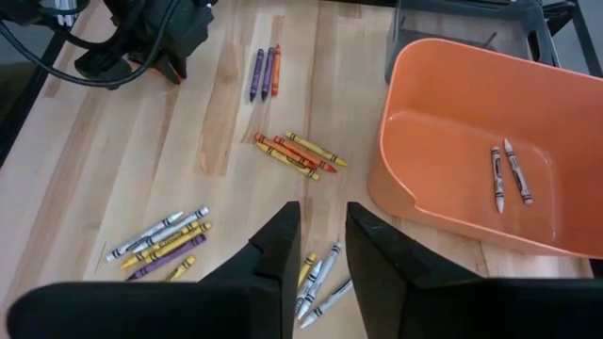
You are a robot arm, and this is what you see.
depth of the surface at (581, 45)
483 millimetres

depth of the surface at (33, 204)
356 millimetres

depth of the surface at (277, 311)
53 millimetres

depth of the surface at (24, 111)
404 millimetres

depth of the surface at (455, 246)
363 millimetres

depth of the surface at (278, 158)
391 millimetres

